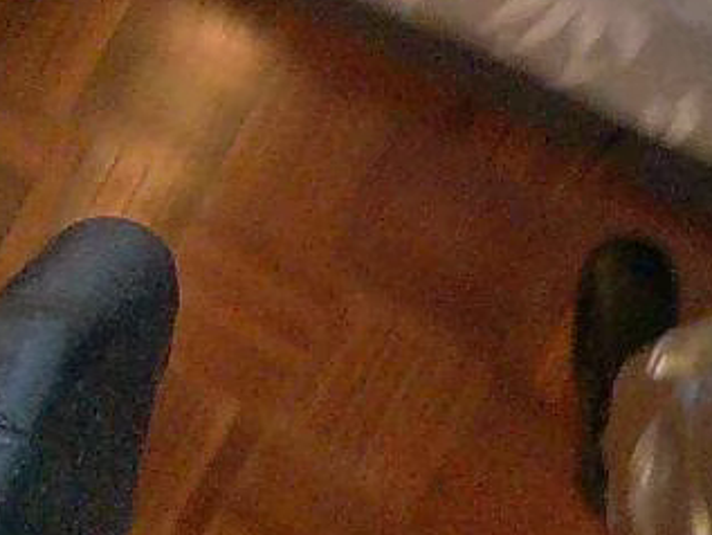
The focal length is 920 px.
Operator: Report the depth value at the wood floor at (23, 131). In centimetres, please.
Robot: 72.1 centimeters
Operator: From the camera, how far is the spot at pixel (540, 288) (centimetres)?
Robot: 66.1 centimeters
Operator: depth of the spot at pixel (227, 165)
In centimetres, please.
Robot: 69.8 centimeters
